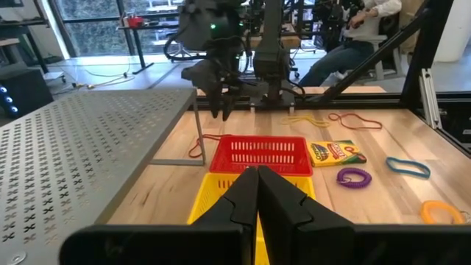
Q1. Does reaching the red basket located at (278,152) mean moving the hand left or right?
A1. right

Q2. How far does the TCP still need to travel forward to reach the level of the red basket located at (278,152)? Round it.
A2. 31cm

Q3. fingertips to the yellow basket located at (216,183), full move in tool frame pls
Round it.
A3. left: 4cm, down: 14cm, forward: 22cm

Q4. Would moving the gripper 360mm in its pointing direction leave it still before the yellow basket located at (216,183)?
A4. no

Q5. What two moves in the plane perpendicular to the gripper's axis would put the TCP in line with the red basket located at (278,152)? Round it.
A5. right: 7cm, down: 13cm

